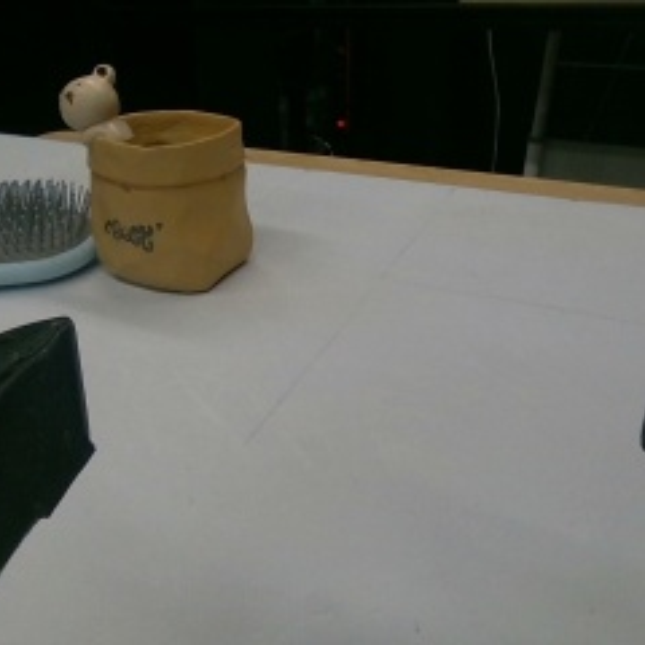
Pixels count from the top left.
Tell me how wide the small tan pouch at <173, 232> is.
approx. 75mm
